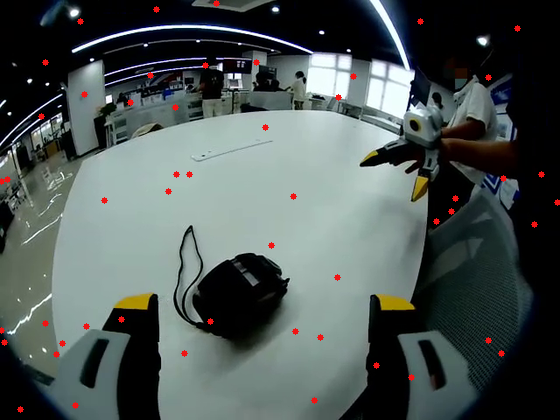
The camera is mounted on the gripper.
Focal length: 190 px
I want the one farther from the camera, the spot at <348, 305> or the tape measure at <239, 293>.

The spot at <348, 305>.

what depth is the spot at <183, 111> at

About 1.050 metres from the camera.

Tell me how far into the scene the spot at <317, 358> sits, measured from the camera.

Close to 0.149 metres.

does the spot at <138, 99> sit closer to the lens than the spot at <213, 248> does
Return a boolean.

false

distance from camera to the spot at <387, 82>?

It's roughly 3.345 metres from the lens.

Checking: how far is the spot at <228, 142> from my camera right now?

Approximately 0.626 metres.

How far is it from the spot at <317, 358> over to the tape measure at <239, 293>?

Roughly 0.119 metres in a straight line.

